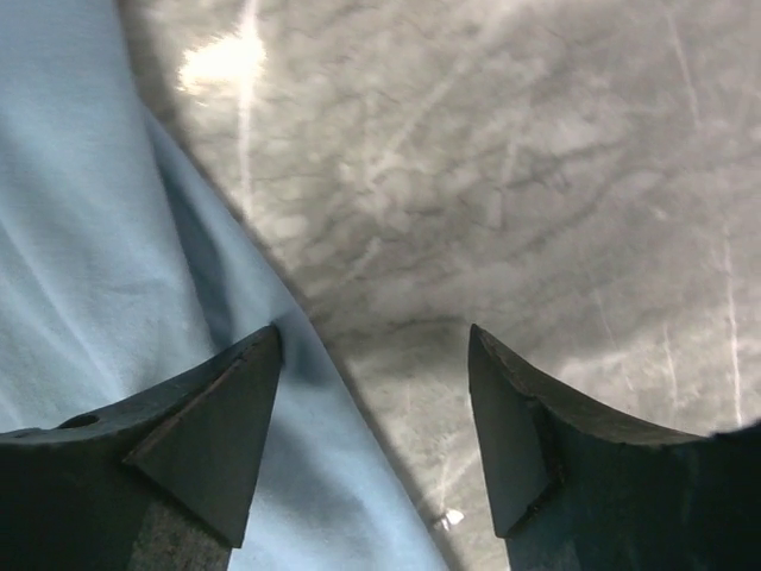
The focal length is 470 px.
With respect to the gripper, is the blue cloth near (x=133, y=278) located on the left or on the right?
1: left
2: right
1

